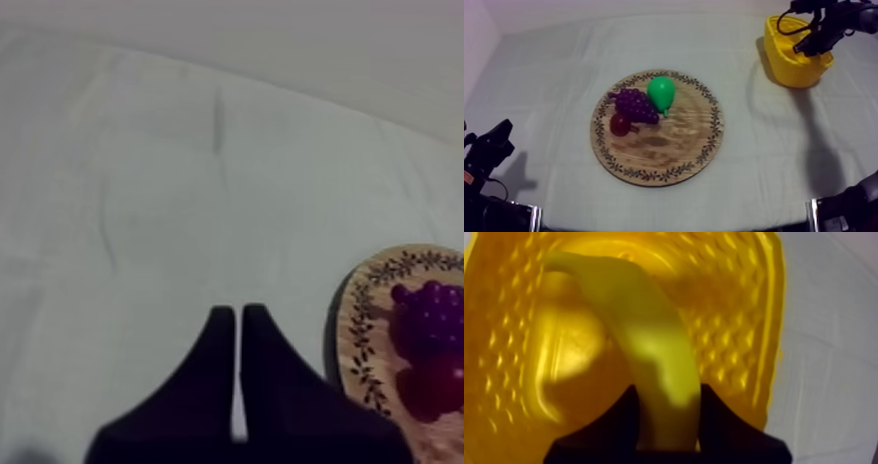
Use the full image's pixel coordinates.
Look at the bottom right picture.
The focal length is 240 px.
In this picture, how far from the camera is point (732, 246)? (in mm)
About 166 millimeters
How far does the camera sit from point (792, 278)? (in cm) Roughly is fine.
About 27 centimeters
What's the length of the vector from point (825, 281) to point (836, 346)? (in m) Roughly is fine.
About 0.10 meters
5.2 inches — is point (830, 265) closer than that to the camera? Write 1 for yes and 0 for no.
0
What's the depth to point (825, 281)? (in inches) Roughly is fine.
About 12 inches
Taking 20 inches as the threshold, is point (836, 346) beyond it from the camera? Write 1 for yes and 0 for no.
0
